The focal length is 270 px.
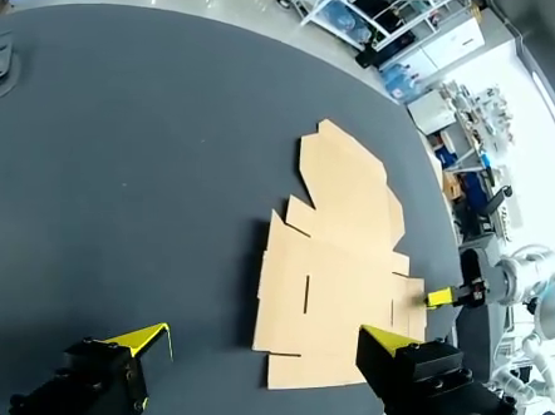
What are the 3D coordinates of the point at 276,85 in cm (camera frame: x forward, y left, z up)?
(38.8, -0.1, 19.3)

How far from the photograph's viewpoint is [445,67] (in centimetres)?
321.4

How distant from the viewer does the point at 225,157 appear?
281mm

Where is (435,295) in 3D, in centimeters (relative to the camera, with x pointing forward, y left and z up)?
(37.5, -27.0, -14.1)

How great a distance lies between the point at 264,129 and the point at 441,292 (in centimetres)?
38.2

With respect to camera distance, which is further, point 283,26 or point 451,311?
point 283,26

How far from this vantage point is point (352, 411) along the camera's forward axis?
263 millimetres

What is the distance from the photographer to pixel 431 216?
61.4 cm

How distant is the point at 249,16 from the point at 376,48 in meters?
1.841

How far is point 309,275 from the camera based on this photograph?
0.293 m

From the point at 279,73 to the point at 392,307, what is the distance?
16.70 inches

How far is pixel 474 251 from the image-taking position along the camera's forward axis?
398mm

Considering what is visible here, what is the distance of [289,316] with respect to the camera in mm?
257

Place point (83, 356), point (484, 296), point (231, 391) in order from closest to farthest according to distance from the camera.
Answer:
1. point (83, 356)
2. point (231, 391)
3. point (484, 296)

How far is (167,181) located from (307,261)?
17.4 cm

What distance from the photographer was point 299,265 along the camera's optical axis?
0.948 feet

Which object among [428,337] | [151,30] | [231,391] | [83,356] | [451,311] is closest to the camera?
[83,356]

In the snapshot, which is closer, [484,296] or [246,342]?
[246,342]

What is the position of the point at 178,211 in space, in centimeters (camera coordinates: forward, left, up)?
(22.9, 8.9, -0.2)

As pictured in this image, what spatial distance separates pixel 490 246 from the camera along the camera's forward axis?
4.262ft

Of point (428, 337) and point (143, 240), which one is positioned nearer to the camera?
point (143, 240)

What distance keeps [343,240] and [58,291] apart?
0.329m

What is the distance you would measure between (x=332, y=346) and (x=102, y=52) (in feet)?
1.480
